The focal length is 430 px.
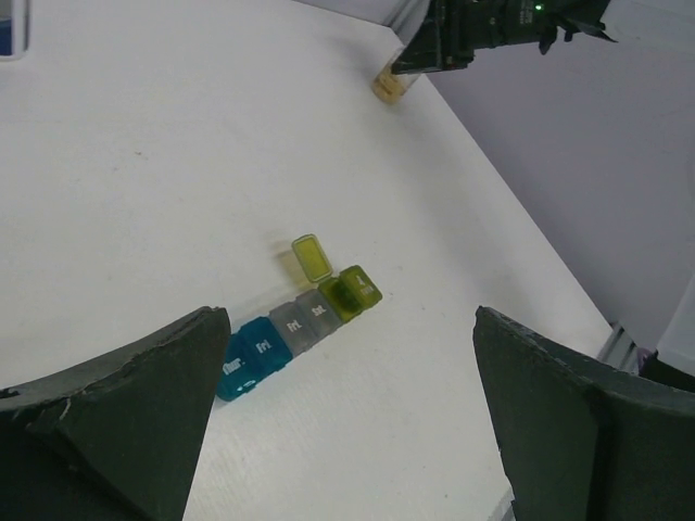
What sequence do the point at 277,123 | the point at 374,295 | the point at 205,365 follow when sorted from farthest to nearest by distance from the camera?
the point at 277,123 > the point at 374,295 > the point at 205,365

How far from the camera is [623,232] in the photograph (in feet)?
2.31

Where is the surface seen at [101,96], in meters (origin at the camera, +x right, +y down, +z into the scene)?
(-0.211, -0.145, 0.361)

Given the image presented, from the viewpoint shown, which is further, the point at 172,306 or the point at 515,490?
the point at 172,306

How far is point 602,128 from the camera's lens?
688 mm

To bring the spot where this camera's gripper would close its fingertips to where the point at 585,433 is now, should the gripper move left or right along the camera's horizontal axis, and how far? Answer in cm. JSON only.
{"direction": "right", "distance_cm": 4.3}

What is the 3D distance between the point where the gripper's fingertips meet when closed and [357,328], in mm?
243

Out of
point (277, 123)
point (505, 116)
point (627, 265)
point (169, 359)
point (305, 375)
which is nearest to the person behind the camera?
point (169, 359)

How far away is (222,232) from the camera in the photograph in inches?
14.15

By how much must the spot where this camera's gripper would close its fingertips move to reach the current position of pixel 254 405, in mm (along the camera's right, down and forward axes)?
(-66, 81, 149)

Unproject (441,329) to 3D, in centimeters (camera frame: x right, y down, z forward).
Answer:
(10.0, 6.9, 45.5)

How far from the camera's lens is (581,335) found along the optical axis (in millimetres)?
626

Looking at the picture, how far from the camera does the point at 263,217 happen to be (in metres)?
0.39

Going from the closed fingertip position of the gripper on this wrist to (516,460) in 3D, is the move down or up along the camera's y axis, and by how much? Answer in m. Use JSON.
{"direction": "down", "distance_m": 0.032}

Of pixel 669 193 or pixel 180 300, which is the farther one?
pixel 669 193

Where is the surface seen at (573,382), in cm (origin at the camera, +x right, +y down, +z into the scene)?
(4.4, 2.3, 8.2)

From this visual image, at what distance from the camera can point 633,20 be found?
42.4 cm

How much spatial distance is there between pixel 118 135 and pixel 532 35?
1.570ft

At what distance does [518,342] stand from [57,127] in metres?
0.36

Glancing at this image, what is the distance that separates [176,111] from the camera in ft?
1.32

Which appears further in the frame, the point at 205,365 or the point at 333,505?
the point at 333,505

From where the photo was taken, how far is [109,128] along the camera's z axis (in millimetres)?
349

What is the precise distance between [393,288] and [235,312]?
0.18 metres

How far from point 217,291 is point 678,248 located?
0.70 m

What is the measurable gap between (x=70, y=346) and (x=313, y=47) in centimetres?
53.4

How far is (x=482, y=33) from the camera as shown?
0.54 meters

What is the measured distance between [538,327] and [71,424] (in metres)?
0.59
